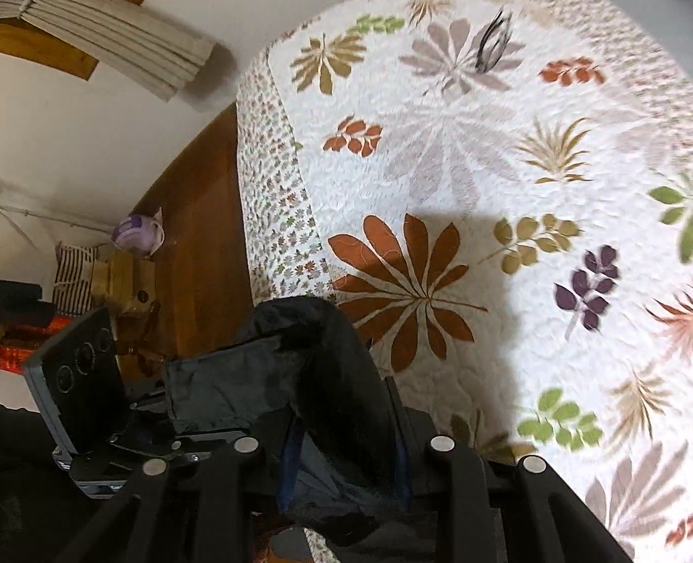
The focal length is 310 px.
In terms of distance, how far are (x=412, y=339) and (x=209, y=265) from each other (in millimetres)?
1241

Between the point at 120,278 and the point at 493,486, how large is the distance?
182.4 centimetres

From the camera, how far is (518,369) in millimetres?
254

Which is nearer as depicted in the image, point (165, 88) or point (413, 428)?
point (413, 428)

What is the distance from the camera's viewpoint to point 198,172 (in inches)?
59.35

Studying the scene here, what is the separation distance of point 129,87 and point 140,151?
16.49 inches

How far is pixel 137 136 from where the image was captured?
3.628 ft

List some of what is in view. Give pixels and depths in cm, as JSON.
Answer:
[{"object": "floral quilt", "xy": [519, 164], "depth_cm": 27.6}]

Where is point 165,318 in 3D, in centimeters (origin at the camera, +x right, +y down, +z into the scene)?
(-99.2, 18.8, 147.1)

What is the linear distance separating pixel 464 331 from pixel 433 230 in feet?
0.355

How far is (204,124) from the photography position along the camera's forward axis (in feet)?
3.997

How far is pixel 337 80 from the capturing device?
0.389m

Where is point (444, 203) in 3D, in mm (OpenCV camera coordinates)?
(103, -83, 308)

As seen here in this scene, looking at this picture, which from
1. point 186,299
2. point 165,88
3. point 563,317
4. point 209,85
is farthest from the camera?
point 186,299

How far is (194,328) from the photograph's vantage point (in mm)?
1318

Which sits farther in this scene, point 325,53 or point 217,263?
point 217,263

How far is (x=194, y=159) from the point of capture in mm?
1401

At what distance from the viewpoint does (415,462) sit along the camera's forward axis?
7.7 centimetres
